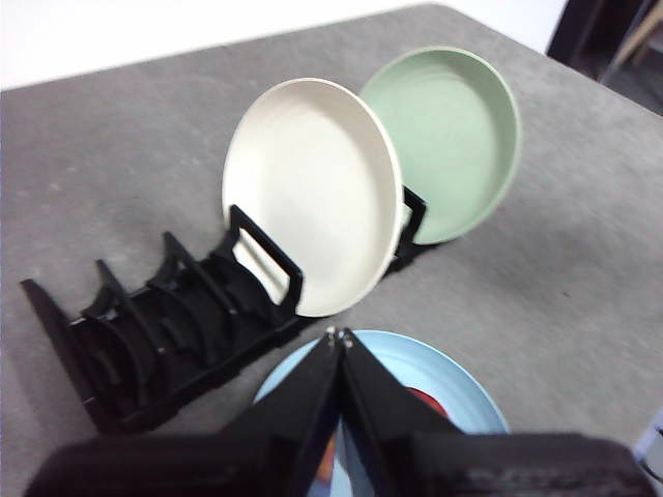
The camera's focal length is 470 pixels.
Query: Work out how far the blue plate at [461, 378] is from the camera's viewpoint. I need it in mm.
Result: 402
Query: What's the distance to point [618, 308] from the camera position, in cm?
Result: 51
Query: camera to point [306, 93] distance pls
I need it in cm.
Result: 41
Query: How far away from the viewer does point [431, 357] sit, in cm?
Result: 42
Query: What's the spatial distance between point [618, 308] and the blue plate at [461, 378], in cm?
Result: 23
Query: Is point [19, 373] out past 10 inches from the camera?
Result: Yep.
